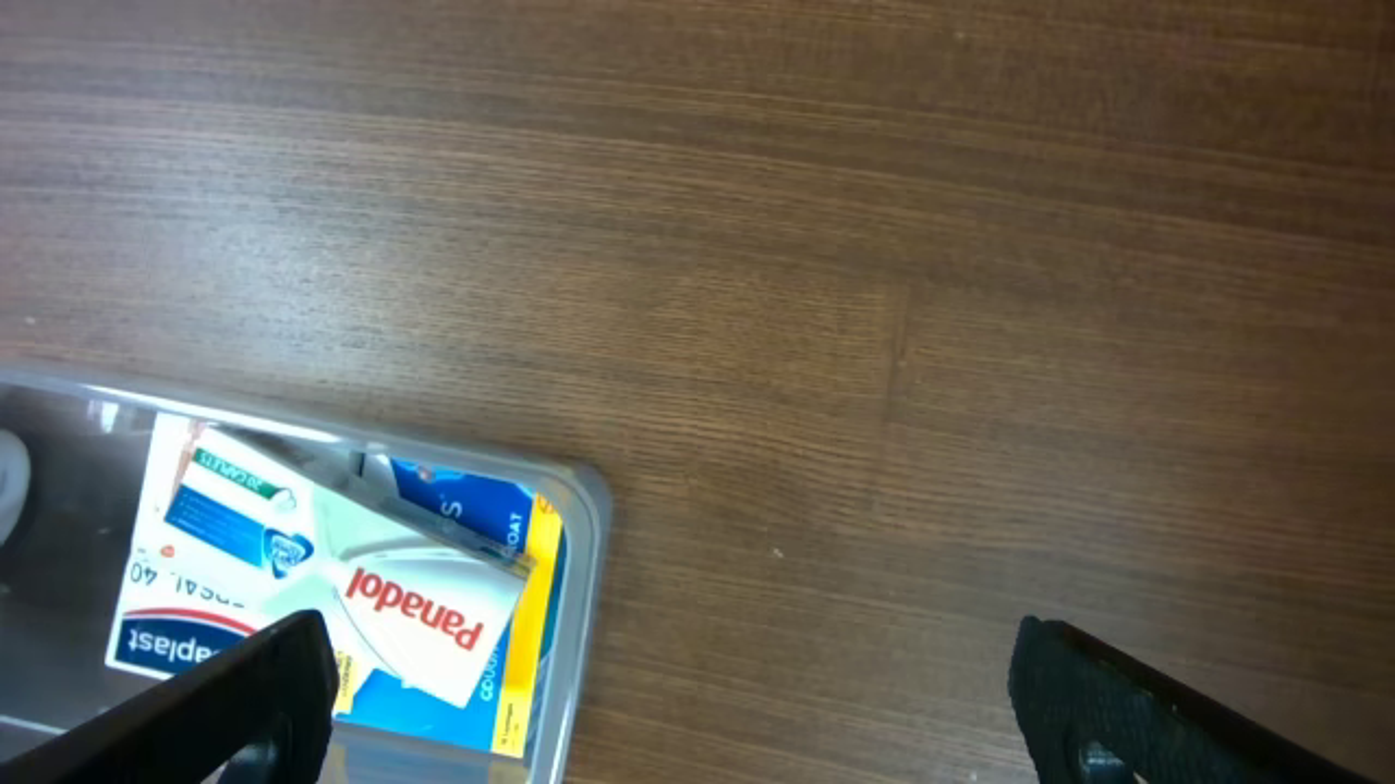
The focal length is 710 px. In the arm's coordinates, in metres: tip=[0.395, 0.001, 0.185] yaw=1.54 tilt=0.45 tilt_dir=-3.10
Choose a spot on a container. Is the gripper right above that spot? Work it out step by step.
Container: pixel (79, 417)
Spot straight below the gripper: (709, 483)
Gap right in the picture ≈ -0.282 m
Gap up in the picture ≈ 0.023 m
Picture right, in the arm's axes = (cos(yaw), sin(yaw)) = (cos(1.54), sin(1.54)) = (0.031, 1.000)
Picture up, in the arm's axes = (-sin(yaw), cos(yaw)) = (-1.000, 0.031)
Move = gap right × picture right + gap up × picture up = -0.282 × (0.031, 1.000) + 0.023 × (-1.000, 0.031) = (-0.032, -0.281) m
New position = tip + move = (0.395, 0.001) + (-0.032, -0.281) = (0.363, -0.280) m
Length of the move = √((-0.032)² + (-0.281)²) = 0.283 m
Lined up (within 0.02 m)? 0.283 ≥ 0.02, so no
